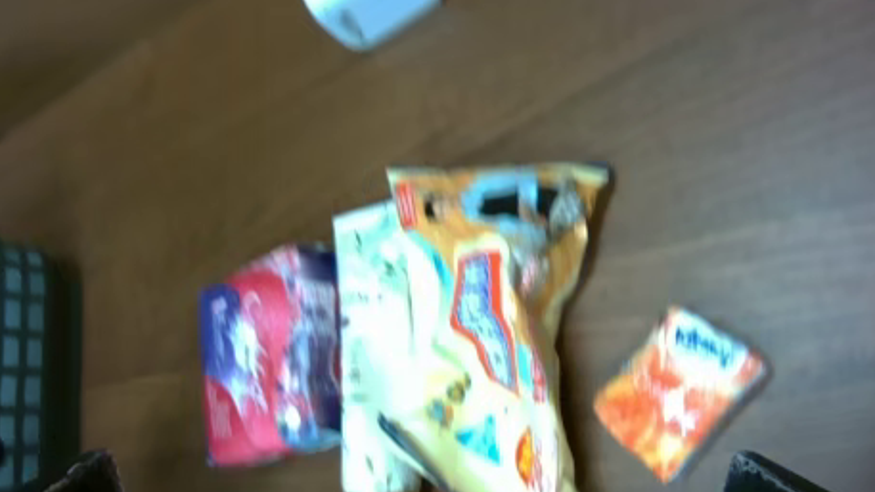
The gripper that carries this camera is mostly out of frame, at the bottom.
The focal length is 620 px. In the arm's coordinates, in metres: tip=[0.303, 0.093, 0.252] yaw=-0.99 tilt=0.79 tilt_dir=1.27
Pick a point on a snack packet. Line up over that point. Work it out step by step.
Snack packet: pixel (694, 372)
Spot straight below the gripper: (691, 395)
Offset right in the picture ≈ 0.001 m
Offset up in the picture ≈ 0.011 m
Picture right, in the arm's axes = (cos(yaw), sin(yaw)) = (cos(-0.99), sin(-0.99)) = (0.549, -0.836)
Picture up, in the arm's axes = (-sin(yaw), cos(yaw)) = (0.836, 0.549)
Move = offset right × picture right + offset up × picture up = 0.001 × (0.549, -0.836) + 0.011 × (0.836, 0.549) = (0.010, 0.005) m
New position = tip + move = (0.303, 0.093) + (0.010, 0.005) = (0.313, 0.098) m
Length of the move = √(0.010² + 0.005²) = 0.011 m
Already lined up (within 0.02 m)? 0.011 < 0.02, so yes
